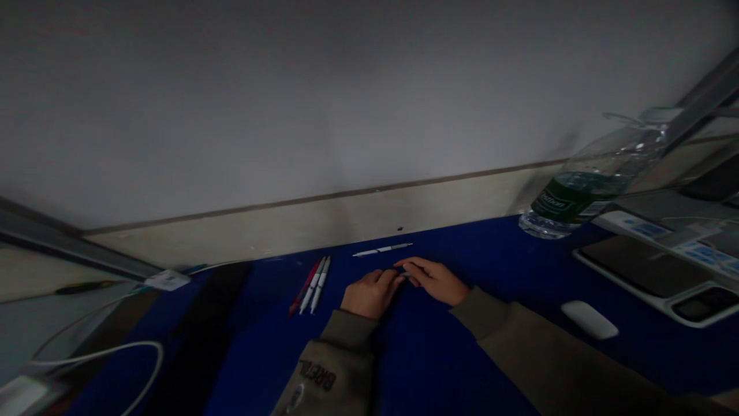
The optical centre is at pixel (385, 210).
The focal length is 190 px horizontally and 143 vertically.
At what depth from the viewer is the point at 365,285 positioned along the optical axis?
31.0 cm

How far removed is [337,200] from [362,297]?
228 mm

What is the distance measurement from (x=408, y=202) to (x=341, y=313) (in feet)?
0.96

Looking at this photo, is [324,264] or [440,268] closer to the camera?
[440,268]

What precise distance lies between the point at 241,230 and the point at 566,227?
2.358 feet

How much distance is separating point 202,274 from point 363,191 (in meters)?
0.47

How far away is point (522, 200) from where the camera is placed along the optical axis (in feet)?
1.58

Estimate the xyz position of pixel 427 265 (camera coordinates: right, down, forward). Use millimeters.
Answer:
(75, 129, 335)

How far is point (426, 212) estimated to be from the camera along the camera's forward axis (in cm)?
45.4

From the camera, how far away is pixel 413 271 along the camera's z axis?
33.7 cm

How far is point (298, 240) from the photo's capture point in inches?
16.96

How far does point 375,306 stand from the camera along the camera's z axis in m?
0.29

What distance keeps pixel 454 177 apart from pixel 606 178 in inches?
11.05

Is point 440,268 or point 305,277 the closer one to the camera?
point 440,268

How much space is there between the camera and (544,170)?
417 mm

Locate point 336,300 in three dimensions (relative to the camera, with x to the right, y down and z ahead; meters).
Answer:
(-0.092, 0.225, 0.358)

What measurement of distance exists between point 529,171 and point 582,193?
112 mm

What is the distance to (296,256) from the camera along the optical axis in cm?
45.8

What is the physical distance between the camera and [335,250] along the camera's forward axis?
1.535 feet

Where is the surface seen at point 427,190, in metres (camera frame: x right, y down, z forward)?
(0.089, -0.056, 0.398)
